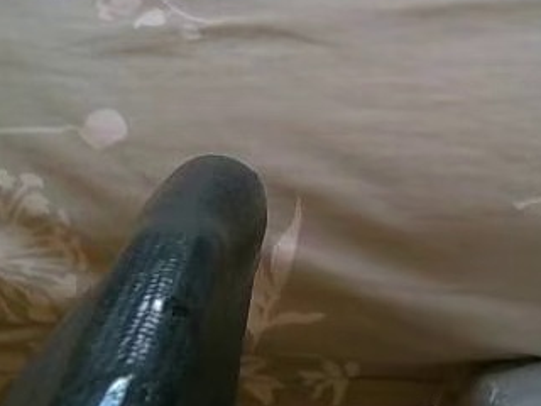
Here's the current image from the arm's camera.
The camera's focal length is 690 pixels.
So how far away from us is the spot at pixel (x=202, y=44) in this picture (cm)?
34 cm
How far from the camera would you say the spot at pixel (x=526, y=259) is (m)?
0.29 m
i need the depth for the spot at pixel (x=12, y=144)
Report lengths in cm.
34 cm
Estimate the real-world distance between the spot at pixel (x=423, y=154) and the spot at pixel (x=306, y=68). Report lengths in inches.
3 in
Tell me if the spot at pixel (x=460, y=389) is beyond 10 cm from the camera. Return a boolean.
True
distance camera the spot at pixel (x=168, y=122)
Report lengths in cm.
33 cm
